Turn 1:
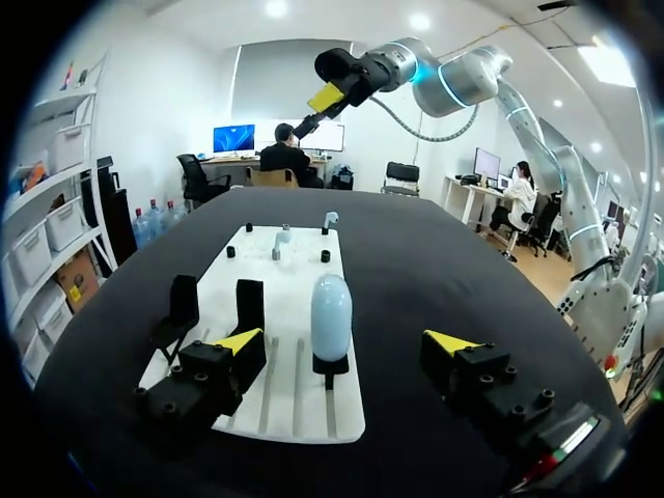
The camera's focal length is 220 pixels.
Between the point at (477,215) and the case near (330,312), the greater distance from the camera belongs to the point at (477,215).
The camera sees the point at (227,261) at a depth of 0.240 m.
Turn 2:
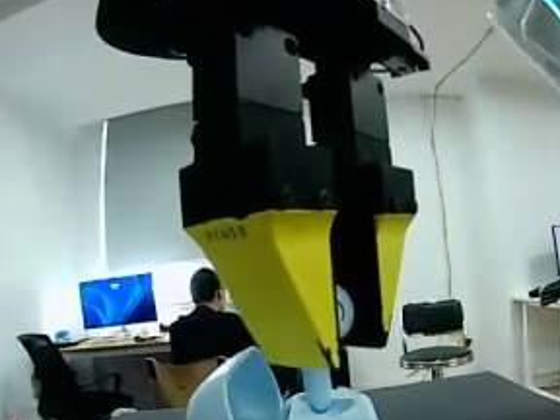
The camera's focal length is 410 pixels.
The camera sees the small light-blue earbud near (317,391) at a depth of 0.087 m.
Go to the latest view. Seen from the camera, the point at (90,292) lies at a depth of 2.792 m.
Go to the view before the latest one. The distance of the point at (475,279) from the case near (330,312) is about 0.251 m.
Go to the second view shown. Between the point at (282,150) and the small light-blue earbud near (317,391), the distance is 0.055 m.
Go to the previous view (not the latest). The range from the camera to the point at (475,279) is 0.268 m.
